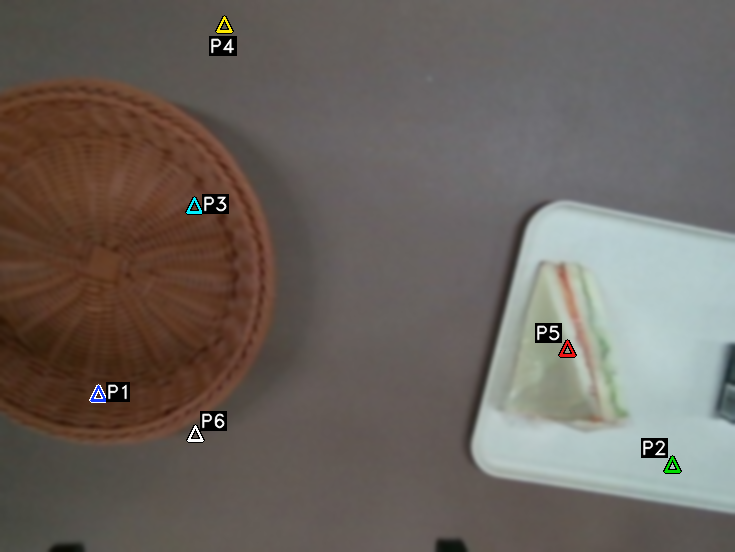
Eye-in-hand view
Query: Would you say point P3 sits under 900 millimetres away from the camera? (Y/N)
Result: Y
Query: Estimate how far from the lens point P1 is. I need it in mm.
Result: roughly 526 millimetres
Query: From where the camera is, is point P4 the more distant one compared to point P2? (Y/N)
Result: N
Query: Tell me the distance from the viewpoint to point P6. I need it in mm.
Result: roughly 564 millimetres
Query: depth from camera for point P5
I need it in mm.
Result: roughly 548 millimetres
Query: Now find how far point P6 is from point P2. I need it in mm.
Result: roughly 465 millimetres
